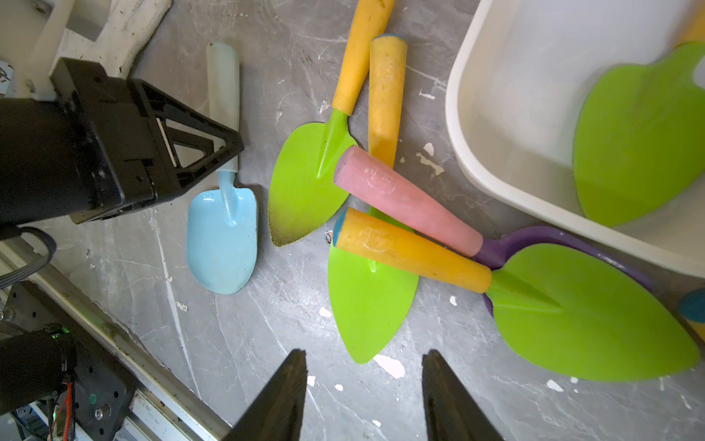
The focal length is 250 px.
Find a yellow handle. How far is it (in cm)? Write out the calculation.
Pixel: (387, 51)
Endpoints: (369, 99), (402, 102)
Apparent span = sqrt((402 - 369)^2 + (102 - 99)^2) = 33 px
True span ≈ 2.3 cm
Distance = focal length * true span / apparent span = 250 * 2.3 / 33 = 17.4 cm
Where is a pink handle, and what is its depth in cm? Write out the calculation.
Pixel: (365, 178)
Endpoints: (339, 160), (477, 252)
Apparent span = sqrt((477 - 339)^2 + (252 - 160)^2) = 166 px
True span ≈ 10.3 cm
Distance = focal length * true span / apparent span = 250 * 10.3 / 166 = 15.5 cm
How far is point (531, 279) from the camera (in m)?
0.165
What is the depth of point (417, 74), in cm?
19.4
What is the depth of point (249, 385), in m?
0.220
